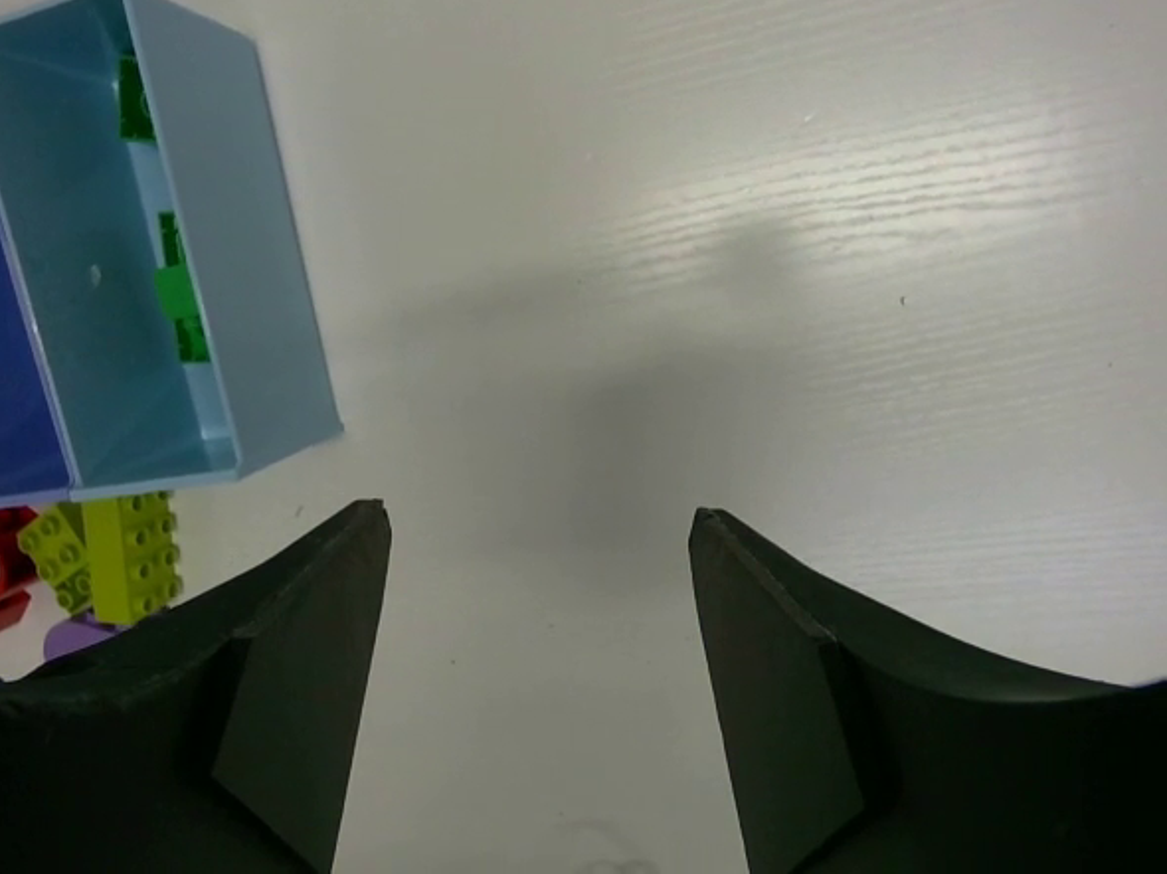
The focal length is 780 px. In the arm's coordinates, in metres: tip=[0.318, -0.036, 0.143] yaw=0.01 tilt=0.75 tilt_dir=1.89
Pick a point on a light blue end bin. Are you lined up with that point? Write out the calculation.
Light blue end bin: pixel (149, 420)
Spot straight below the gripper: (650, 403)
Offset right in the picture: about -0.204 m
Offset up in the picture: about -0.009 m
Picture right, in the arm's axes = (cos(yaw), sin(yaw)) = (cos(0.01), sin(0.01)) = (1.000, 0.010)
Picture up, in the arm's axes = (-sin(yaw), cos(yaw)) = (-0.010, 1.000)
Move = offset right * picture right + offset up * picture up = -0.204 * (1.000, 0.010) + (-0.009) * (-0.010, 1.000) = (-0.204, -0.011) m
New position = tip + move = (0.318, -0.036) + (-0.204, -0.011) = (0.114, -0.047) m
Length of the move = sqrt((-0.204)^2 + (-0.011)^2) = 0.204 m
Lined up (within 0.02 m)? 0.204 >= 0.02, so no
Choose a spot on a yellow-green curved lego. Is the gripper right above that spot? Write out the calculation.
Yellow-green curved lego: pixel (131, 548)
Spot straight below the gripper: (650, 403)
Offset right in the picture: about -0.227 m
Offset up in the picture: about -0.069 m
Picture right, in the arm's axes = (cos(yaw), sin(yaw)) = (cos(0.01), sin(0.01)) = (1.000, 0.010)
Picture up, in the arm's axes = (-sin(yaw), cos(yaw)) = (-0.010, 1.000)
Move = offset right * picture right + offset up * picture up = -0.227 * (1.000, 0.010) + (-0.069) * (-0.010, 1.000) = (-0.226, -0.071) m
New position = tip + move = (0.318, -0.036) + (-0.226, -0.071) = (0.092, -0.107) m
Length of the move = sqrt((-0.226)^2 + (-0.071)^2) = 0.237 m
Lined up (within 0.02 m)? 0.237 >= 0.02, so no
